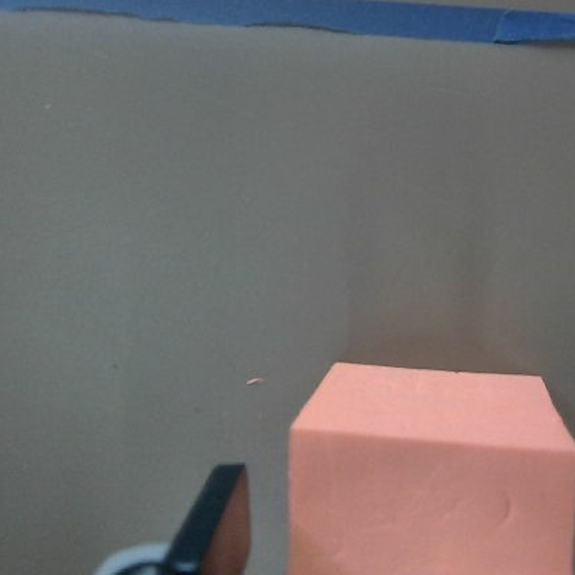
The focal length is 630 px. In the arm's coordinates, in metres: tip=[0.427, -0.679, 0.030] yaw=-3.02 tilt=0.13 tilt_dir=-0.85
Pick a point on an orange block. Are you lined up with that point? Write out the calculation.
Orange block: at (426, 472)
Where the gripper would land: (426, 478)
Offset right in the picture: about 0.000 m
Offset up in the picture: about 0.012 m
Picture right, in the arm's axes = (cos(yaw), sin(yaw)) = (cos(-3.02), sin(-3.02)) = (-0.993, -0.121)
Picture up, in the arm's axes = (-sin(yaw), cos(yaw)) = (0.121, -0.993)
Move = offset right * picture right + offset up * picture up = 0.000 * (-0.993, -0.121) + 0.012 * (0.121, -0.993) = (0.001, -0.012) m
New position = tip + move = (0.427, -0.679) + (0.001, -0.012) = (0.428, -0.691) m
Length of the move = sqrt(0.001^2 + (-0.012)^2) = 0.012 m
Lined up (within 0.02 m)? 0.012 < 0.02, so yes
